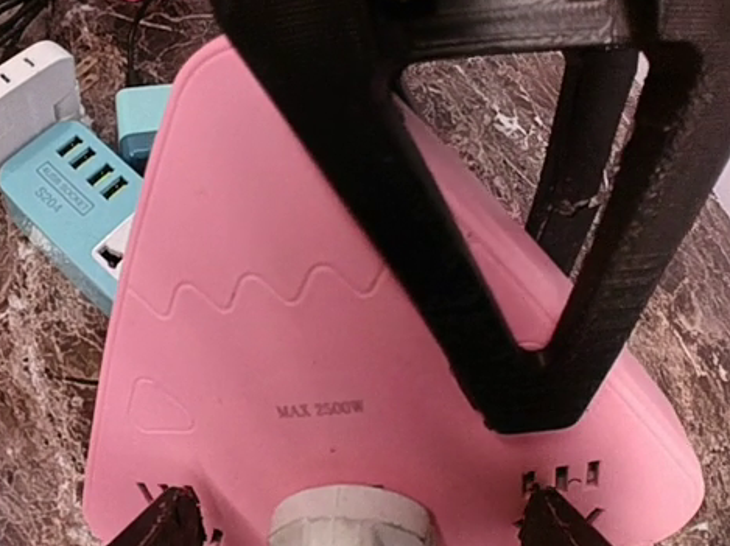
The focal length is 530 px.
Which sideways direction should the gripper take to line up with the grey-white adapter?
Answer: Left
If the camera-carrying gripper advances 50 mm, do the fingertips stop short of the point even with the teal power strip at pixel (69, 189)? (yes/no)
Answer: Yes
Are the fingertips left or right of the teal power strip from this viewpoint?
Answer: Right
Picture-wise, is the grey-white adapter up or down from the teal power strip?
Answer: Up
